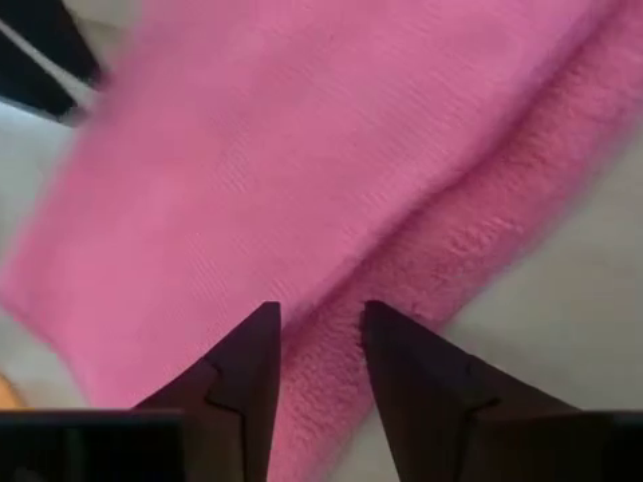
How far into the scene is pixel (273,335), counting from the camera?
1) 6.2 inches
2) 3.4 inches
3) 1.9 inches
2
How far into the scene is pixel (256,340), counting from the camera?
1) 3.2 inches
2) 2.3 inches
1
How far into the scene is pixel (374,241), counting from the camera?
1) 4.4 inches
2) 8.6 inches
1
